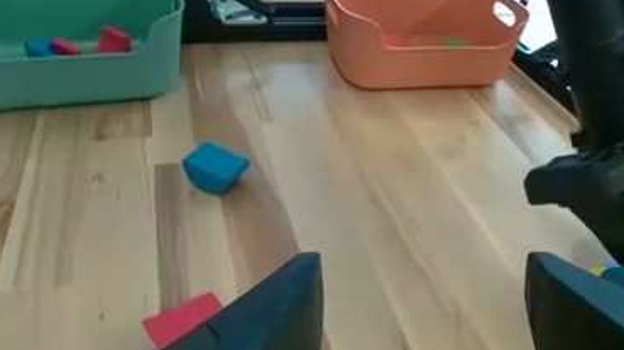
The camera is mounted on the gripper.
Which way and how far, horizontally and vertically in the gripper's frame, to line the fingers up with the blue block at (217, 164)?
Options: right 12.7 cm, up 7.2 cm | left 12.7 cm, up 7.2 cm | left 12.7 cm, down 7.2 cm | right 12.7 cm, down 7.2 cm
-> left 12.7 cm, down 7.2 cm
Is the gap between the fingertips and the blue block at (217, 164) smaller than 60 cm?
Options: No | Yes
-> Yes
